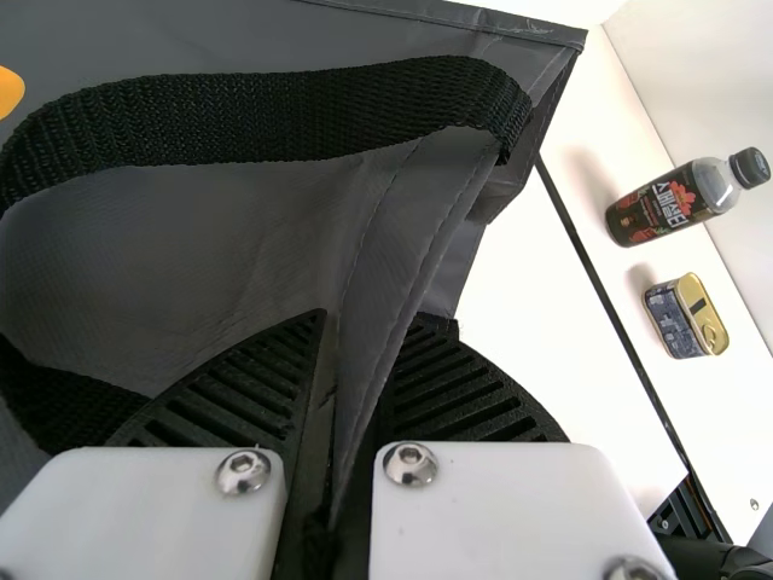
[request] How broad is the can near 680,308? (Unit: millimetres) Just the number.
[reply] 70
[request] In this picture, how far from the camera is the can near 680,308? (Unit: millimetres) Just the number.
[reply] 549
